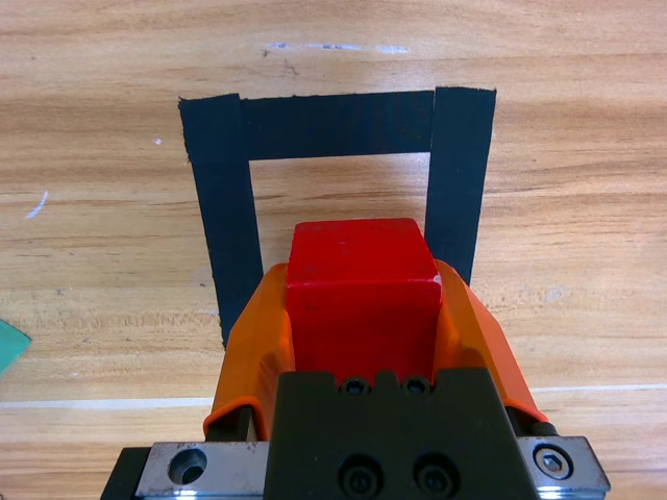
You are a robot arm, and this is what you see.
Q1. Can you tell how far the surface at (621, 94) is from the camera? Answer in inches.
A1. 5.2 inches

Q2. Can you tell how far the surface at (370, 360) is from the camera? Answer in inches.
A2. 4.7 inches

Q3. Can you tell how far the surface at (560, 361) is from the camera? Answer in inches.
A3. 7.2 inches

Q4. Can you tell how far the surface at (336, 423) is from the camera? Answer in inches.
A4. 2.8 inches

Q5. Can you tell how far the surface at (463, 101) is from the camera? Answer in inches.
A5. 5.2 inches

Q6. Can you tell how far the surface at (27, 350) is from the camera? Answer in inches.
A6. 7.0 inches

